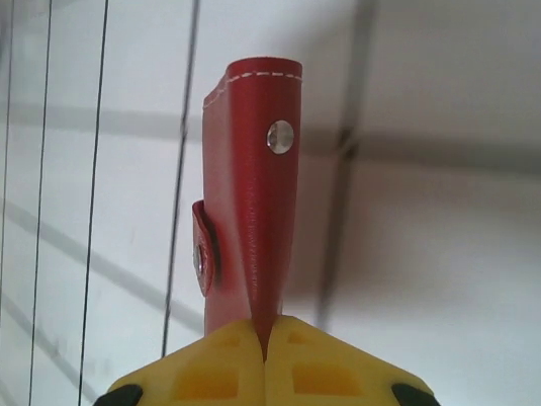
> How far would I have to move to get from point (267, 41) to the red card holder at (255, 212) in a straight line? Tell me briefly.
~11.7 cm
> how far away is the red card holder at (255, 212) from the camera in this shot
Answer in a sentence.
It's roughly 8.4 cm from the lens.
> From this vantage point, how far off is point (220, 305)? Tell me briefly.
Looks like 11.5 cm.
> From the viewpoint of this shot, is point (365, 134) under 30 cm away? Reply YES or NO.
YES
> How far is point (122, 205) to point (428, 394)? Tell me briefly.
About 23.1 cm.
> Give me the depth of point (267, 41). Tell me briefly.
Around 17.5 cm.
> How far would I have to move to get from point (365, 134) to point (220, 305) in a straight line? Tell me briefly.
Somewhere around 8.0 cm.
